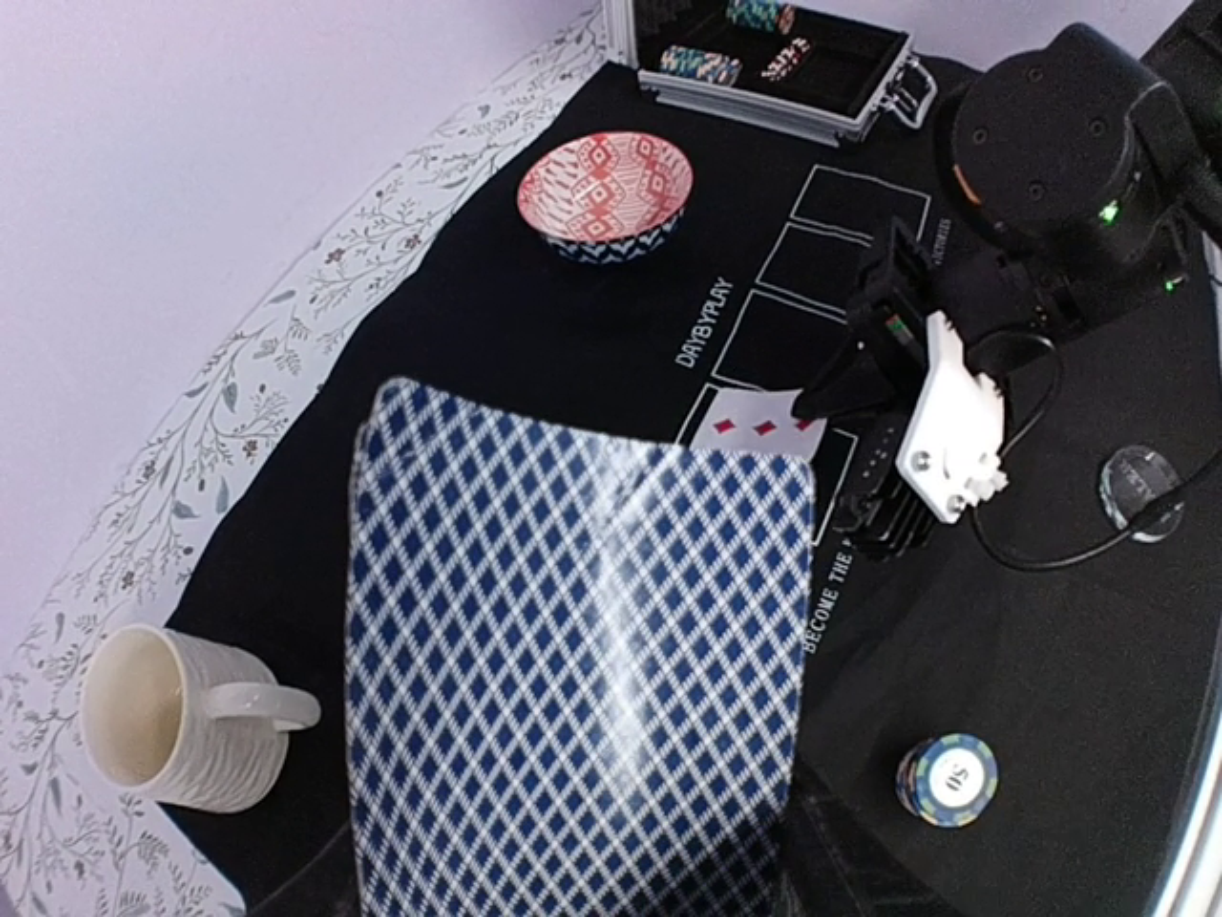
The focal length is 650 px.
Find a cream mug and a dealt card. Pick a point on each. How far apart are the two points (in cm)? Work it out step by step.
Cream mug: pixel (188, 717), depth ≈ 24.6 cm
Dealt card: pixel (745, 421), depth ≈ 36.5 cm
Offset across the image ≈ 31.1 cm
Depth offset = 36.5 − 24.6 = 11.9 cm
Total distance = √(offset across the image² + depth offset²) = √(31.1² + 11.9²) = 33.3 cm
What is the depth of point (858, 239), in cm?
42.0
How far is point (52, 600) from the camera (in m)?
0.391
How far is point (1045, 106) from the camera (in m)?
0.138
